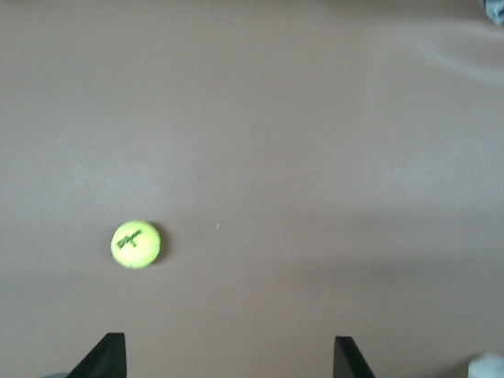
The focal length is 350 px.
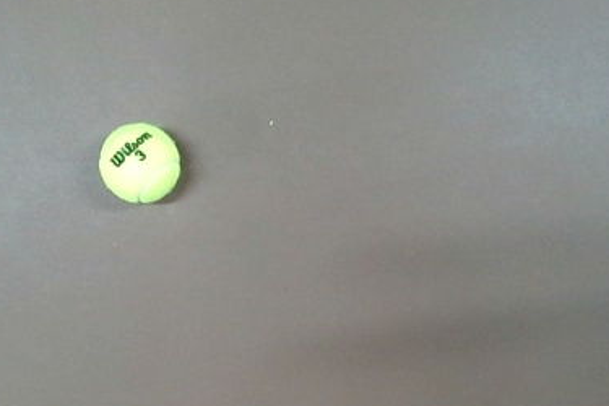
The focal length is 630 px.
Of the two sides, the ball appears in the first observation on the left.
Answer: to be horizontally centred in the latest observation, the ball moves right.
